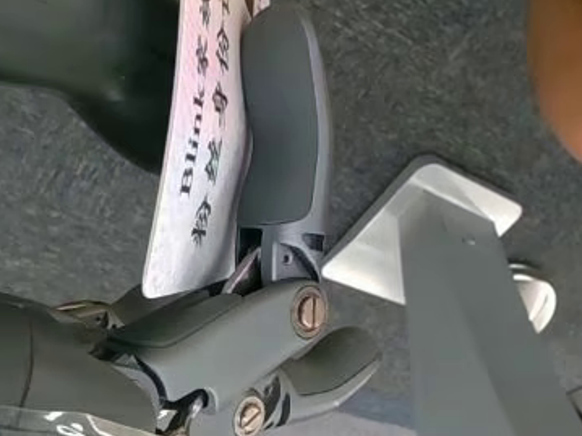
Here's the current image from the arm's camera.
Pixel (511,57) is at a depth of 1.175 m.
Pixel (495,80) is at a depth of 1.197 m.
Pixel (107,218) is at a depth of 1.191 m.
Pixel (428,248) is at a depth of 1.231 m.
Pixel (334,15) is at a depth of 1.039 m.
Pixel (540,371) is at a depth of 1.140 m.
